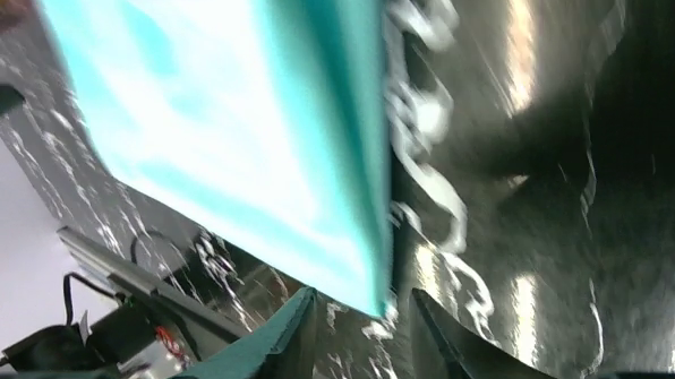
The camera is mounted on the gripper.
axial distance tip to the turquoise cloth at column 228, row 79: 8.1 centimeters
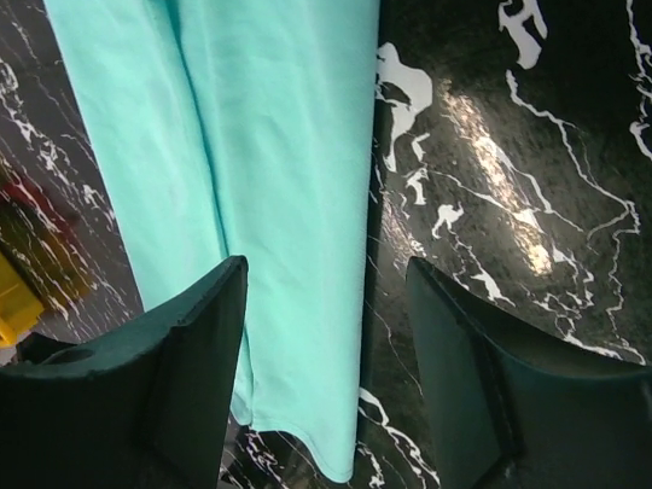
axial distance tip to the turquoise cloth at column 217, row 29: 13.0 centimeters
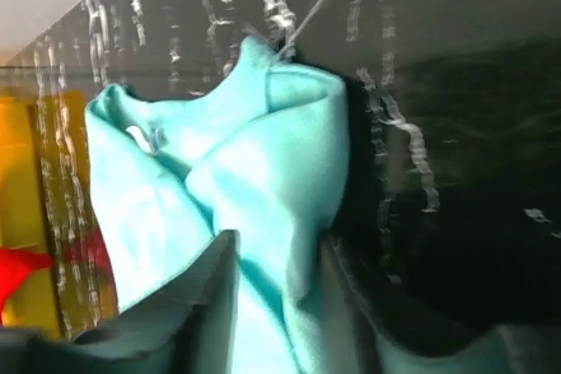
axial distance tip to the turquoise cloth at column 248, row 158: 2.6 centimeters
